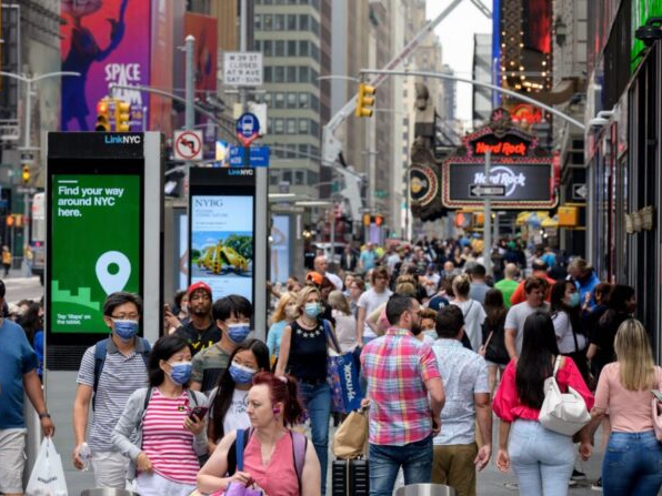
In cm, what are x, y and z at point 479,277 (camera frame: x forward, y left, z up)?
(2215, -192, -39)

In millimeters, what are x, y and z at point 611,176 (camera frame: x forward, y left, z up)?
(26008, -4271, 1083)

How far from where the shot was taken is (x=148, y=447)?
910cm

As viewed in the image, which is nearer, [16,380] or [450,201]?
[16,380]

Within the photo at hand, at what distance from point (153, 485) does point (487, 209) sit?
2424 cm

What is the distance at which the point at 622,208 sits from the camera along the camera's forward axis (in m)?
23.0

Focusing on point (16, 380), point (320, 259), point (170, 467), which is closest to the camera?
point (170, 467)

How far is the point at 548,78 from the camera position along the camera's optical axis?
64.0 meters

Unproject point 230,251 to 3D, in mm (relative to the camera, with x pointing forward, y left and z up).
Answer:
(21415, 1262, -42)

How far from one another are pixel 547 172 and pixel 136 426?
3312 centimetres

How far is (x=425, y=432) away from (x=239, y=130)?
2683 cm

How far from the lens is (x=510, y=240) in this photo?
75.2 m

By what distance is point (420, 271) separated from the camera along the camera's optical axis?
3657cm

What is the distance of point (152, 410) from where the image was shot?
917 centimetres

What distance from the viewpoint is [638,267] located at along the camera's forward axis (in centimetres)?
1929

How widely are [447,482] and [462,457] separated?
18 cm

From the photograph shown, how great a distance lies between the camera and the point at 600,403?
395 inches

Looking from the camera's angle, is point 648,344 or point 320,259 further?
point 320,259

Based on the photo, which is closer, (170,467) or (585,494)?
(170,467)

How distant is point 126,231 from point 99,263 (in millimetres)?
339

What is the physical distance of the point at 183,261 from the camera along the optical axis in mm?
25629

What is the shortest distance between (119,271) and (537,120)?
5788cm

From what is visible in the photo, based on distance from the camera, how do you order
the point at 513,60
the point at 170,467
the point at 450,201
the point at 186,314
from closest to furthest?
the point at 170,467, the point at 186,314, the point at 450,201, the point at 513,60
